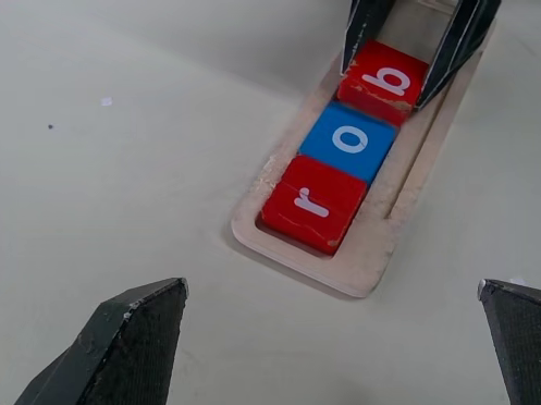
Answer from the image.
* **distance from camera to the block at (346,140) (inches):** 6.8
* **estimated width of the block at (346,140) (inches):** 1.2
